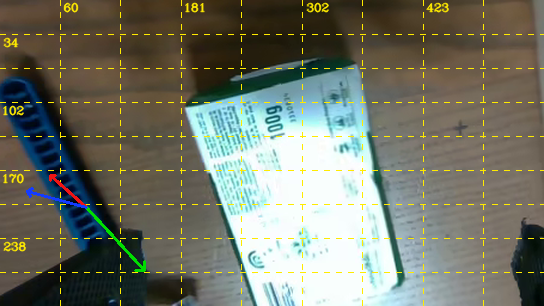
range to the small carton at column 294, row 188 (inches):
5.0
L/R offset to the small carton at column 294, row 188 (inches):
0.3 left
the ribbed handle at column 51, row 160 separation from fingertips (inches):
4.2
